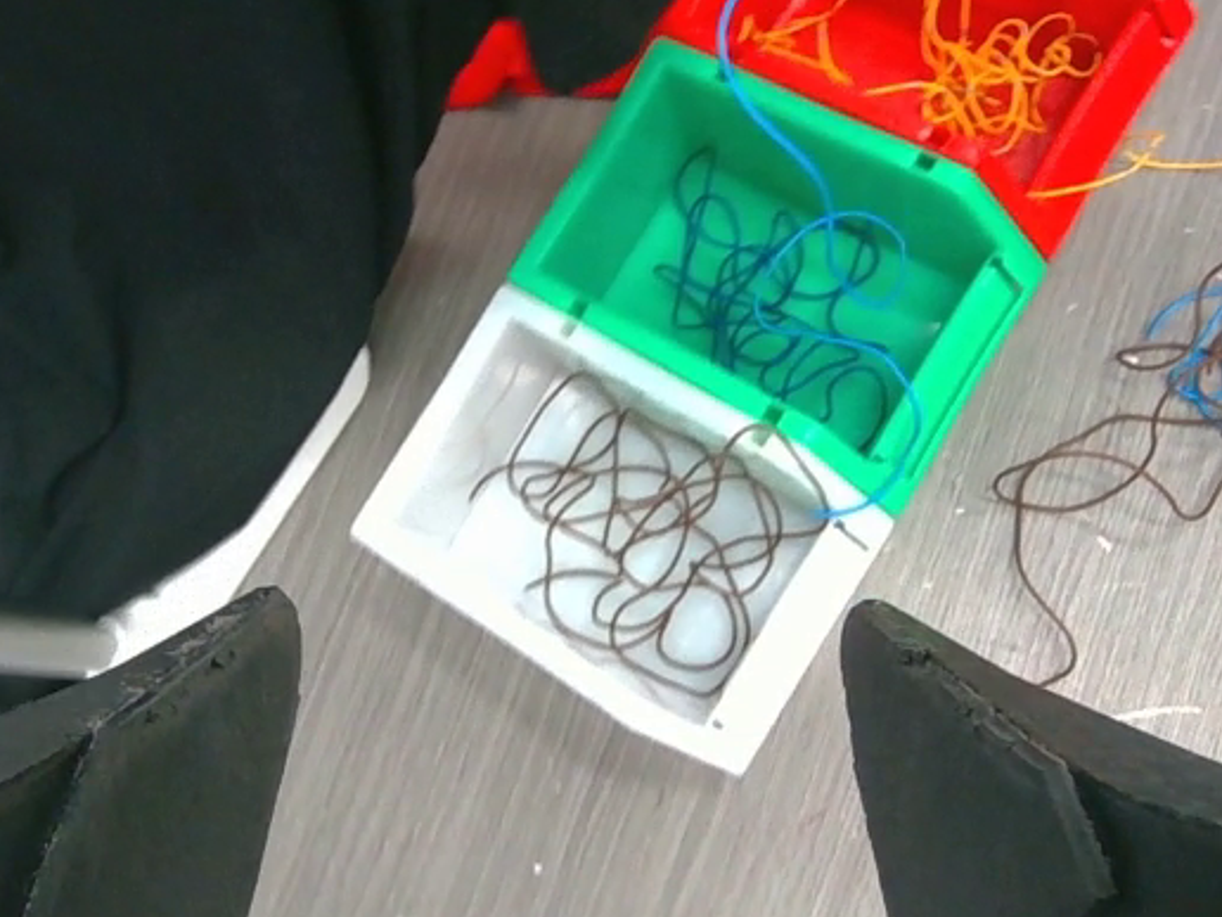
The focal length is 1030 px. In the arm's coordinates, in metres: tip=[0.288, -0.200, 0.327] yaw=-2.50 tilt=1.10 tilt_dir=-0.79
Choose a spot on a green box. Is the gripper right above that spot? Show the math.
Green box: at (600, 257)
Spot straight below the gripper: (759, 671)
Error right in the picture: about -0.065 m
Error up in the picture: about 0.183 m
Picture right, in the arm's axes = (cos(yaw), sin(yaw)) = (cos(-2.50), sin(-2.50)) = (-0.801, -0.598)
Picture up, in the arm's axes = (-sin(yaw), cos(yaw)) = (0.598, -0.801)
Move = error right * picture right + error up * picture up = -0.065 * (-0.801, -0.598) + 0.183 * (0.598, -0.801) = (0.161, -0.108) m
Target = tip + move = (0.288, -0.200) + (0.161, -0.108) = (0.449, -0.308) m
Length of the move = sqrt(0.161^2 + (-0.108)^2) = 0.194 m
Lined up (within 0.02 m)? 0.194 >= 0.02, so no
